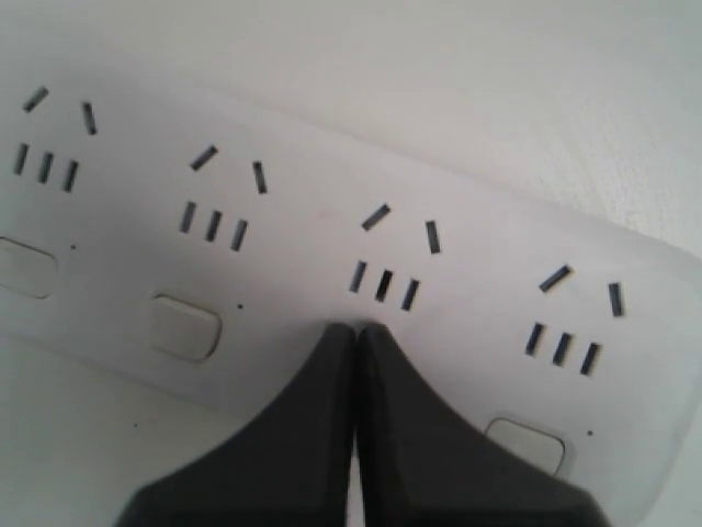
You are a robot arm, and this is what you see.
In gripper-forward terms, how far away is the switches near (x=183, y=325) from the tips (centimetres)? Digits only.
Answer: 1.5
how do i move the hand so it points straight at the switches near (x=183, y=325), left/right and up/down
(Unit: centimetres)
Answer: left: 4.1, up: 0.8
